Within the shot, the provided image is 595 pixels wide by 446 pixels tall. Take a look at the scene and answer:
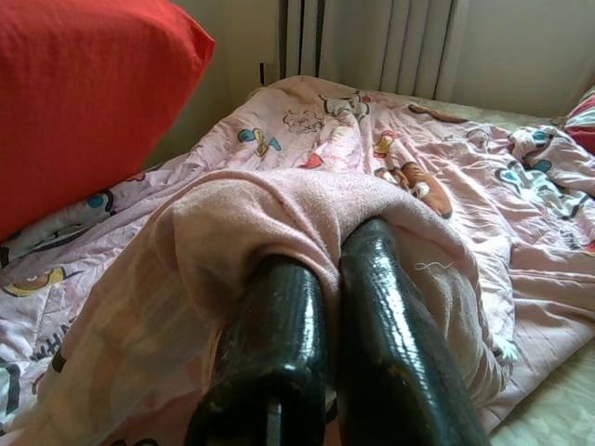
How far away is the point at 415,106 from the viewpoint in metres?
1.12

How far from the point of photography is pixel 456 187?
79.7 centimetres

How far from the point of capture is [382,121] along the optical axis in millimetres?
1051

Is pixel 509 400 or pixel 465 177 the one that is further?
pixel 465 177

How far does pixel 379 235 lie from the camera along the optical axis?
3.21 inches

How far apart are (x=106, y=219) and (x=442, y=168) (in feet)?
2.35

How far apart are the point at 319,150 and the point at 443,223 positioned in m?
0.72

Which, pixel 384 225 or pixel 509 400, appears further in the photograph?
pixel 509 400

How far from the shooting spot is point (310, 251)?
6.8 centimetres

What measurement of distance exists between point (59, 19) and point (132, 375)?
1.199 feet

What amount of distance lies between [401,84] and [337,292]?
4.704 ft

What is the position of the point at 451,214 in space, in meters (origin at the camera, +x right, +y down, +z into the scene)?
(0.305, -0.014, 0.710)

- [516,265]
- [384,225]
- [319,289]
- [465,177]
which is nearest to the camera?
[319,289]

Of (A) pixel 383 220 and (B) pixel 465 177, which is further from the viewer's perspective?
(B) pixel 465 177

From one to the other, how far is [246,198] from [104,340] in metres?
0.11

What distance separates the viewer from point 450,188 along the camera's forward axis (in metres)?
0.80

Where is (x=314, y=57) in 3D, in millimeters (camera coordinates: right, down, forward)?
(82, -617, 1386)

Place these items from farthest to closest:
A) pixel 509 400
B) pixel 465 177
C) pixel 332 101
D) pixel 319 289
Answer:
pixel 332 101
pixel 465 177
pixel 509 400
pixel 319 289

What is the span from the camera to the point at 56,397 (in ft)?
0.59

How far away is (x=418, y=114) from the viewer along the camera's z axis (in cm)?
111.0

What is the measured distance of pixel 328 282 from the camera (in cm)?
6.7

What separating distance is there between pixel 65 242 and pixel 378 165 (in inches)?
26.09

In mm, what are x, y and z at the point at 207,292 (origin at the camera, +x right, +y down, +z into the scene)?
(-18, 15, 79)
